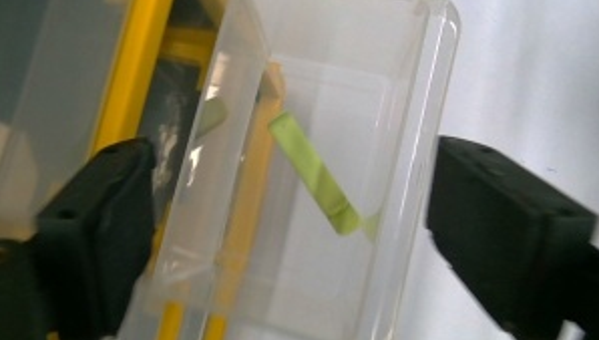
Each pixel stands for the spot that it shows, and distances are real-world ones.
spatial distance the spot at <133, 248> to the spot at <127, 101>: 2.6 in
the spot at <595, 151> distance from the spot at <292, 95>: 8.7 in
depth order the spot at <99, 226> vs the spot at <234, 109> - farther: The spot at <234, 109>
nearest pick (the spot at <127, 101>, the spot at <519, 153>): The spot at <127, 101>
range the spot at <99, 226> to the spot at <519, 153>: 12.7 in
